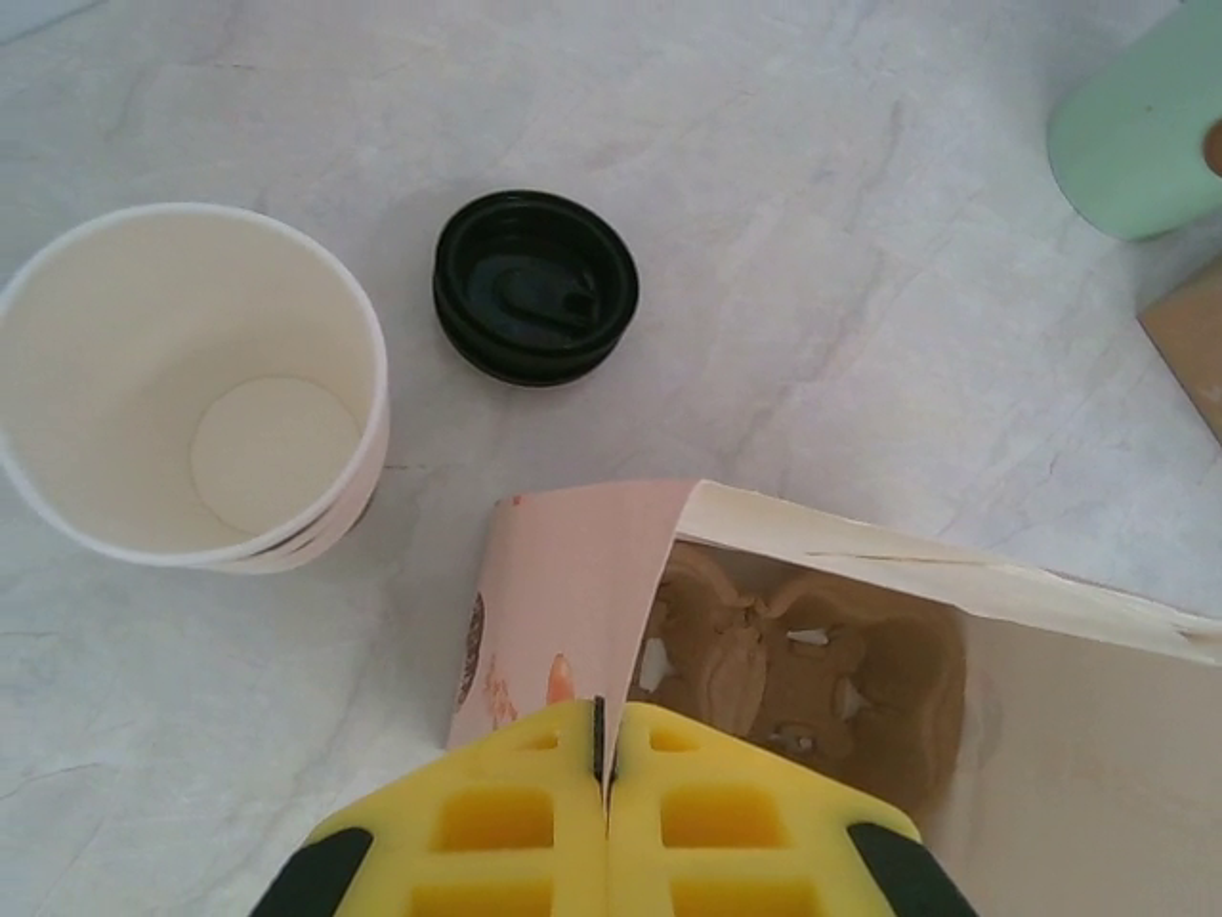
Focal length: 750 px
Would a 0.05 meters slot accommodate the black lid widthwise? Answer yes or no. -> No.
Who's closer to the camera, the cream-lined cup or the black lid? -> The cream-lined cup, by the look of it.
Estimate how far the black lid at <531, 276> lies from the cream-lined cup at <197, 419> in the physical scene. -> About 0.152 meters apart.
